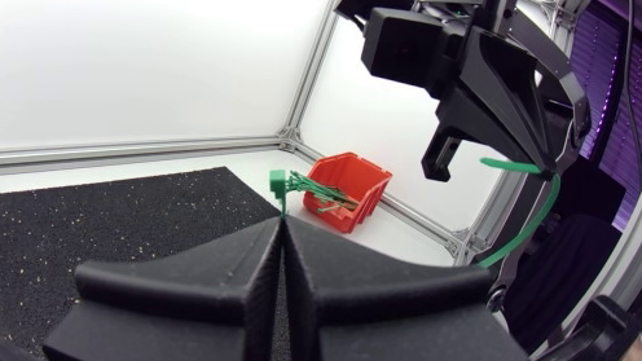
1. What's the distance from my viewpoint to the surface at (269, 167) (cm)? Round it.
Roughly 84 centimeters.
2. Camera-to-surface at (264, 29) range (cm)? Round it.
Close to 72 centimeters.
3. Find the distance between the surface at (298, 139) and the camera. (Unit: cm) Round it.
It's roughly 103 centimeters from the lens.
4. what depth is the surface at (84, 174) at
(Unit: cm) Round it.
Close to 45 centimeters.
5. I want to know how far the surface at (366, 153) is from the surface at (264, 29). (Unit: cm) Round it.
roughly 49 centimeters
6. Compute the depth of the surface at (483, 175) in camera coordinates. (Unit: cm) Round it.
It's about 75 centimeters away.
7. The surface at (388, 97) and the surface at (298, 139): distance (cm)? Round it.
I'd say 36 centimeters.
